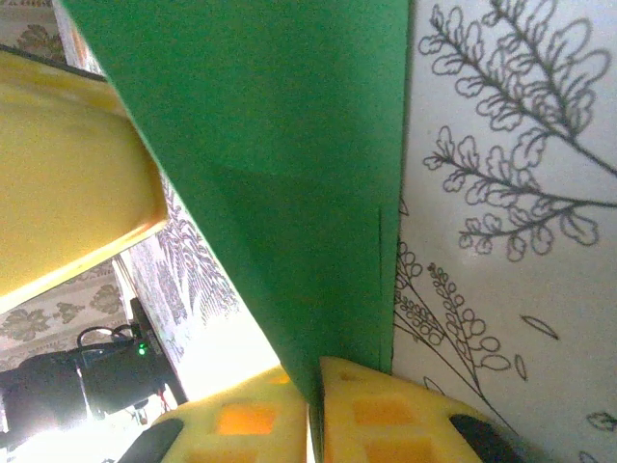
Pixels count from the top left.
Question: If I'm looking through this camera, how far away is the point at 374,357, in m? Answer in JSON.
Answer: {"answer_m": 0.083}

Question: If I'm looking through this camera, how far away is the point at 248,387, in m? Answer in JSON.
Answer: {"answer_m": 0.074}

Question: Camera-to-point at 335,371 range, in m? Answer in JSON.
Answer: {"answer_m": 0.080}

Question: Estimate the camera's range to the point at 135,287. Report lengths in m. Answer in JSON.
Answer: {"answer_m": 0.478}

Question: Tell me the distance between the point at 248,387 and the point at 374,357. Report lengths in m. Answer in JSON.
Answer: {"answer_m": 0.028}

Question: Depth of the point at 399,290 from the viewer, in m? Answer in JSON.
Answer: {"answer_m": 0.072}

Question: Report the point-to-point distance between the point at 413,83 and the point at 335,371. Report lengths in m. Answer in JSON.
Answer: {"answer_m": 0.058}

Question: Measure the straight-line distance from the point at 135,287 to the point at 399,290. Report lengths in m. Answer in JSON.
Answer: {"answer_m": 0.477}

